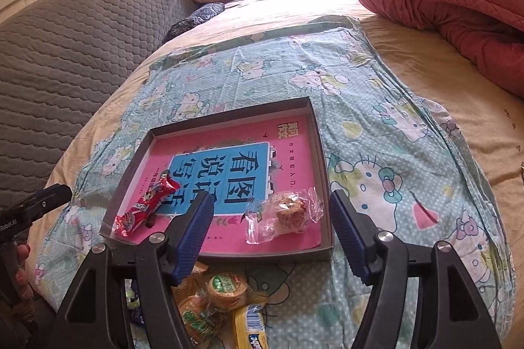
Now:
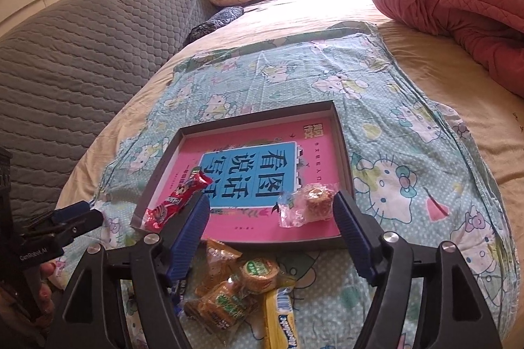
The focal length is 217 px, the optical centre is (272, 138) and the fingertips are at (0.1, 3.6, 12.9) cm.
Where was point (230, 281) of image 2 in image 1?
[197, 296]
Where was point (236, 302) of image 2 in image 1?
[204, 319]
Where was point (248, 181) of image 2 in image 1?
[217, 186]
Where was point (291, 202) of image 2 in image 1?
[260, 212]
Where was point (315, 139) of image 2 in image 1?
[289, 139]
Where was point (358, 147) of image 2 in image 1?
[337, 148]
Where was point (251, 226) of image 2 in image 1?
[219, 236]
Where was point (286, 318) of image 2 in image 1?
[257, 338]
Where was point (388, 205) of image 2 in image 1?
[370, 212]
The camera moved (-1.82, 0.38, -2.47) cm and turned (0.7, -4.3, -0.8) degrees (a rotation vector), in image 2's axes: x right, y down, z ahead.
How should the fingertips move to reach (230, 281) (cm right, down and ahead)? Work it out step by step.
In image 1: (197, 296)
Lens distortion: too large to triangulate
Estimated depth ≈ 18.1 cm
Right of the camera ≈ -4.3 cm
Down from the camera ≈ 14.5 cm
From the fingertips = (right, down, depth) - fingertips = (-4.3, 14.5, 18.1) - (0.1, 3.6, 12.9) = (-4.4, 10.9, 5.2) cm
Between the fingers? no
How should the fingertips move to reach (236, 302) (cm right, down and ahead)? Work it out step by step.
In image 1: (204, 319)
Lens distortion: too large to triangulate
Estimated depth ≈ 16.3 cm
Right of the camera ≈ -3.5 cm
Down from the camera ≈ 15.9 cm
From the fingertips = (right, down, depth) - fingertips = (-3.5, 15.9, 16.3) - (0.1, 3.6, 12.9) = (-3.6, 12.3, 3.4) cm
Between the fingers? no
